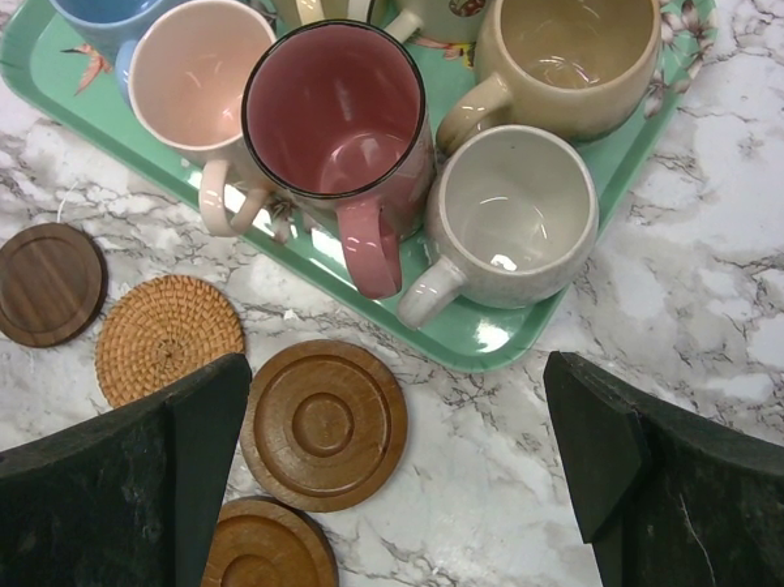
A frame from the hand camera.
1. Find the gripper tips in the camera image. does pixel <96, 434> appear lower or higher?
Pixel <96, 434> is lower in the camera image.
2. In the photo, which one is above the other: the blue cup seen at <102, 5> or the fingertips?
In the photo, the blue cup seen at <102, 5> is above the fingertips.
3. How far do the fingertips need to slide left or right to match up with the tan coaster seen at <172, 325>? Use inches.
About 6.4 in left, I think.
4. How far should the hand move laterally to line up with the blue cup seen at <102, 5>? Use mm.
Just about 188 mm left.
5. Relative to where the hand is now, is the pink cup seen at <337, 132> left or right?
From what I can see, left.
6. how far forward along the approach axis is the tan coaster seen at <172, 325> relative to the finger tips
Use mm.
I'd say 131 mm.
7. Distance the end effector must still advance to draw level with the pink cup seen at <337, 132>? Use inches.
8.1 in from the fingertips.
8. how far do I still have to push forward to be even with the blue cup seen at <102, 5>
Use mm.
About 266 mm along the axis.
